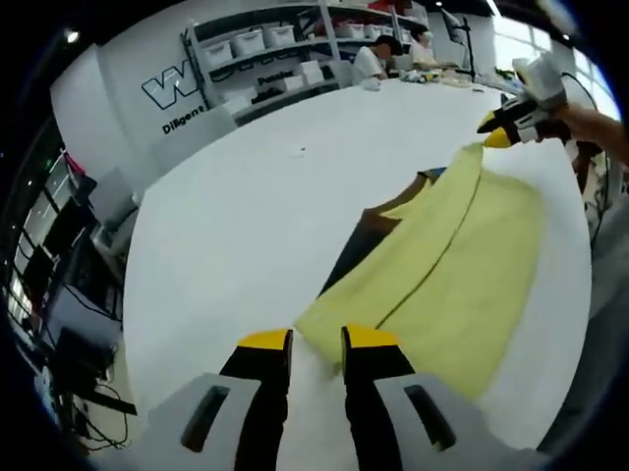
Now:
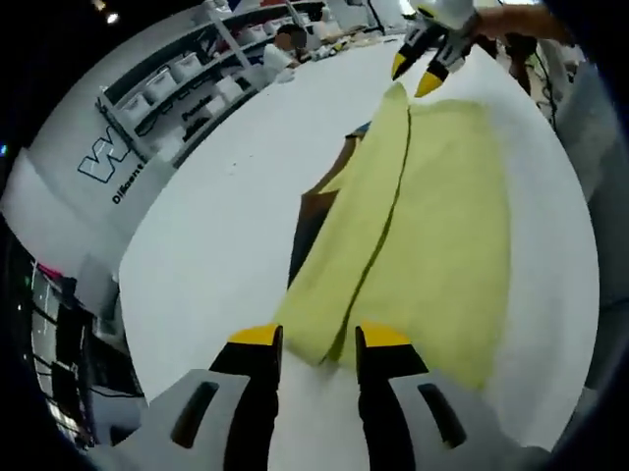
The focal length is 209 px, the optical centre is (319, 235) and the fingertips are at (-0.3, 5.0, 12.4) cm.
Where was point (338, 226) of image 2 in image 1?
[390, 252]
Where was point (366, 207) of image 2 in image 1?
[419, 245]
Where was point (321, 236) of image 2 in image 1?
[371, 257]
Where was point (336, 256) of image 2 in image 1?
[377, 278]
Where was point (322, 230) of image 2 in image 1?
[374, 251]
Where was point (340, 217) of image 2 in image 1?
[394, 246]
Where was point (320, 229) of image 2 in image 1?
[373, 250]
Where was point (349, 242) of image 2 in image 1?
[392, 270]
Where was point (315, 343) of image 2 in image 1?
[336, 349]
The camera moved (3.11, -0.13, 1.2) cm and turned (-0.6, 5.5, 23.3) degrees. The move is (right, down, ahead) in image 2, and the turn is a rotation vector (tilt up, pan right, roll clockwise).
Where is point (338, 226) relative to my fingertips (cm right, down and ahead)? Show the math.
Same point in image 1: (390, 252)
Lens distortion: too large to triangulate
Depth ~ 18.4 cm
Right of the camera = (x - centre x) * depth / focal length = (338 - 319) * 18.4 / 209 = 1.7 cm
Down from the camera = (y - centre y) * depth / focal length = (226 - 235) * 18.4 / 209 = -0.8 cm
From the fingertips = (right, down, depth) - fingertips = (1.7, -0.8, 18.4) - (-0.3, 5.0, 12.4) = (2.0, -5.8, 6.0) cm
Is that point where the fingertips would close? no
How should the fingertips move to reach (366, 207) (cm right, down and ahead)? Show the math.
Same point in image 1: (419, 245)
Lens distortion: too large to triangulate
Depth ~ 18.7 cm
Right of the camera = (x - centre x) * depth / focal length = (366 - 319) * 18.7 / 209 = 4.2 cm
Down from the camera = (y - centre y) * depth / focal length = (207 - 235) * 18.7 / 209 = -2.5 cm
From the fingertips = (right, down, depth) - fingertips = (4.2, -2.5, 18.7) - (-0.3, 5.0, 12.4) = (4.5, -7.5, 6.3) cm
Is that point where the fingertips would close? no
